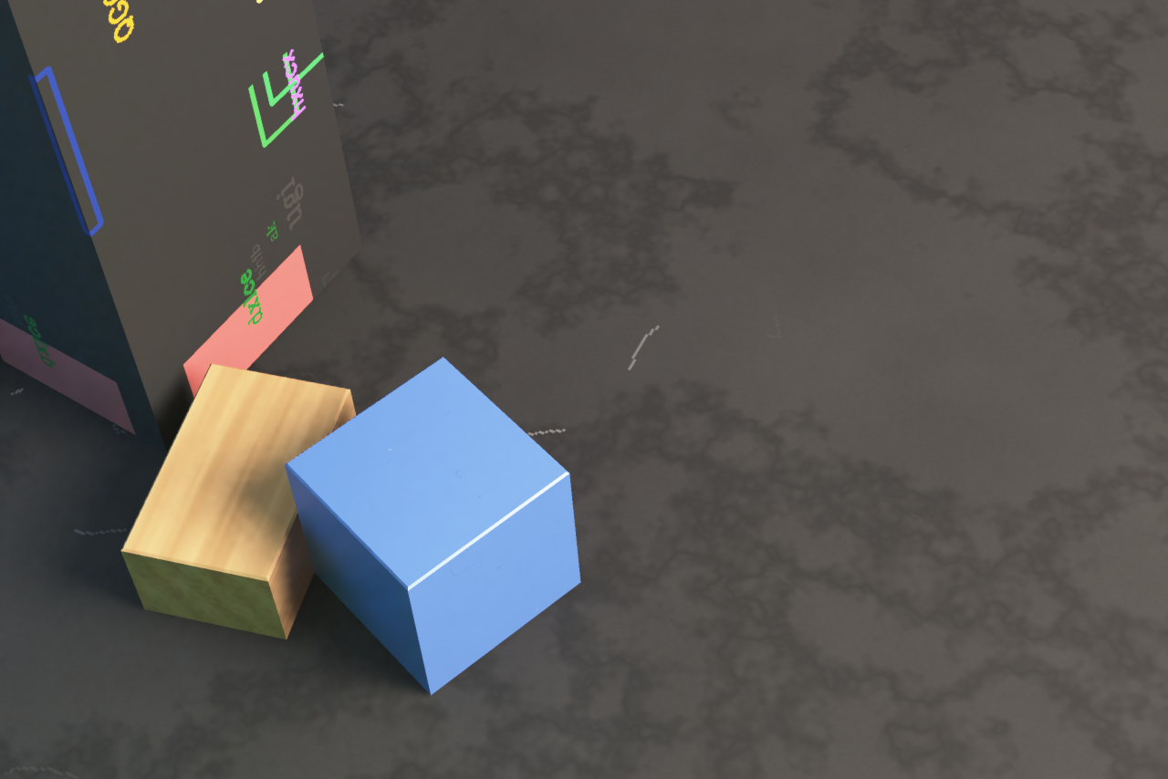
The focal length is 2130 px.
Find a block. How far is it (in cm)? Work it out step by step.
Pixel: (233, 503)
Edge pixels: (202, 620), (266, 374)
Apparent span = sqrt((266 - 202)^2 + (620 - 374)^2) = 254 px
True span: about 5.6 cm
Distance = focal length * true span / apparent span = 2130 * 5.6 / 254 = 47.0 cm
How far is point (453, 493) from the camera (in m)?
0.430
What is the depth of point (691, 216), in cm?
52.9
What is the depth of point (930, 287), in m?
0.511
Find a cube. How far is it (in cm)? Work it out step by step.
Pixel: (437, 523)
Edge pixels: (359, 413), (520, 627)
Apparent span = sqrt((520 - 359)^2 + (627 - 413)^2) = 268 px
True span: about 5.8 cm
Distance = focal length * true span / apparent span = 2130 * 5.8 / 268 = 46.1 cm
